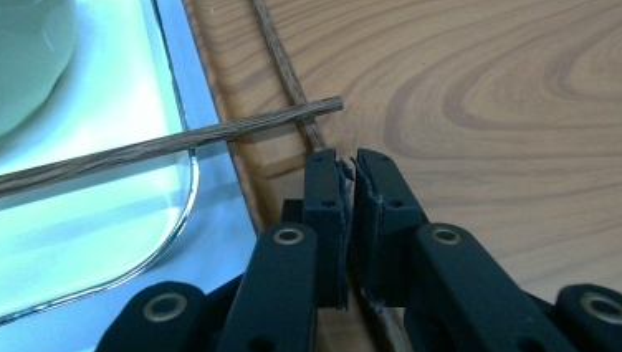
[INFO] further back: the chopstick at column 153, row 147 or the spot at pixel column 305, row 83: The spot at pixel column 305, row 83
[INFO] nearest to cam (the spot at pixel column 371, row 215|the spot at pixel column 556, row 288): The spot at pixel column 371, row 215
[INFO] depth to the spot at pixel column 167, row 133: 127mm
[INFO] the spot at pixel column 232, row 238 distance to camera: 114mm
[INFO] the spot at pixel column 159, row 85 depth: 134mm
